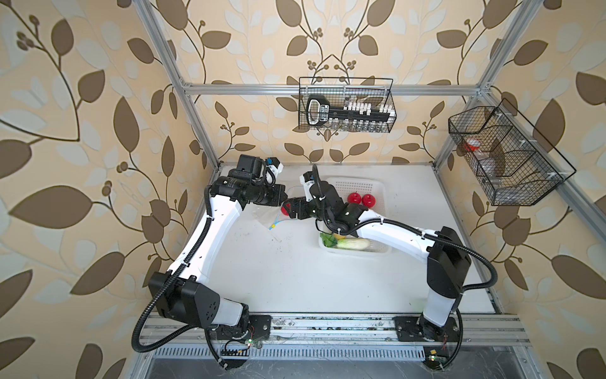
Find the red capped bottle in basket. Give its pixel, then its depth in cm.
(473, 144), 81.6 cm
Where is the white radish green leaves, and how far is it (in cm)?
(328, 241), 87.6 cm
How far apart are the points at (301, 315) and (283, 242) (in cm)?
27.9
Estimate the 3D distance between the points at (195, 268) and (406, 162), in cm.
113.6
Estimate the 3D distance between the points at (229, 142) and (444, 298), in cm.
107.0
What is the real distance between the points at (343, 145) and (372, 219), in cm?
66.6
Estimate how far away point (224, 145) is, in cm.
117.8
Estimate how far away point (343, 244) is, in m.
0.887
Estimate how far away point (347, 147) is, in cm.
118.4
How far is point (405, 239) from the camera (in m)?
0.507
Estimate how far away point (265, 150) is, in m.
1.198
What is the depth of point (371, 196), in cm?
103.6
